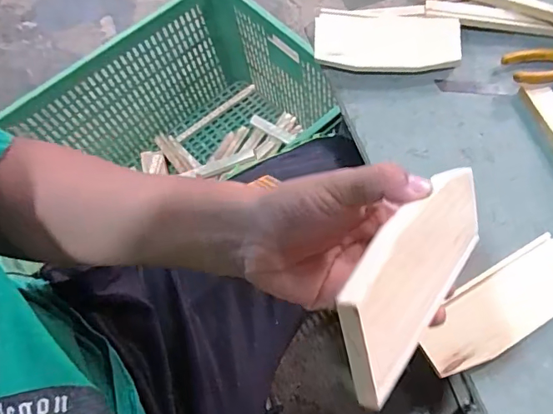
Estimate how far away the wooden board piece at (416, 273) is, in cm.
27.8
